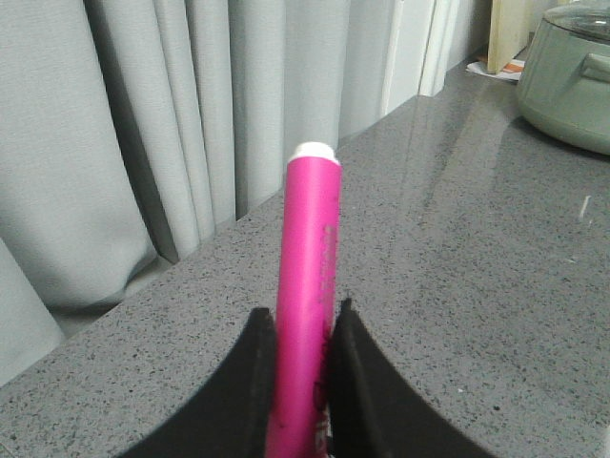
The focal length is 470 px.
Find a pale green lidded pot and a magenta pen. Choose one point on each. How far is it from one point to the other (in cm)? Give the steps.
Pale green lidded pot: pixel (572, 76), depth ≈ 54.4 cm
Magenta pen: pixel (307, 296), depth ≈ 10.5 cm
Gap across the image ≈ 35.0 cm
Depth gap = 54.4 − 10.5 = 43.9 cm
Distance = √(gap across the image² + depth gap²) = √(35.0² + 43.9²) = 56.1 cm
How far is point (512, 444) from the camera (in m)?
0.267
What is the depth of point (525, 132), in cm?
62.5
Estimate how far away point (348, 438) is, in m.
0.082
